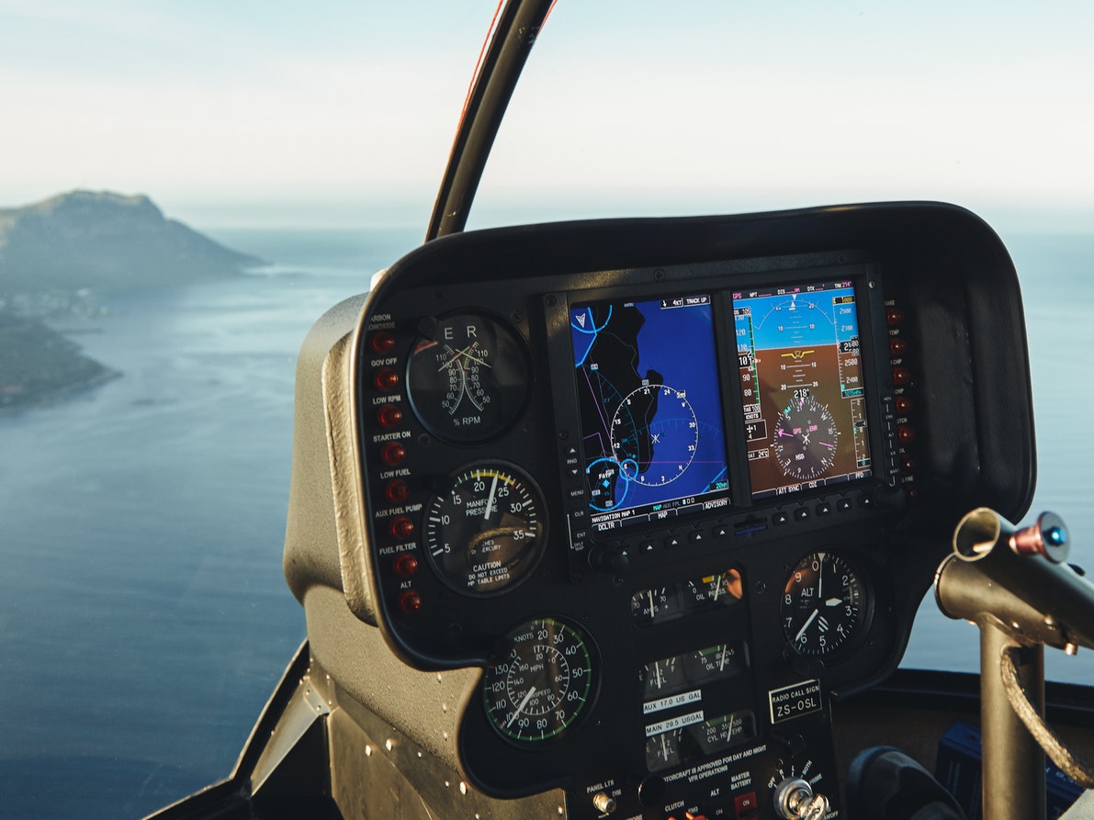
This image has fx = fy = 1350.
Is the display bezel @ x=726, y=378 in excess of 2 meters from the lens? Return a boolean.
false
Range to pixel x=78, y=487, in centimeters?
~88.5 centimeters
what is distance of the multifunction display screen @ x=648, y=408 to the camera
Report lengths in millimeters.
~797 millimeters
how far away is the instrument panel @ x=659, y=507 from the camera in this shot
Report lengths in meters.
~0.798 meters
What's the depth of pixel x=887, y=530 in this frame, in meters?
~0.873 meters
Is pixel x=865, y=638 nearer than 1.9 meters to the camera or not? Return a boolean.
true
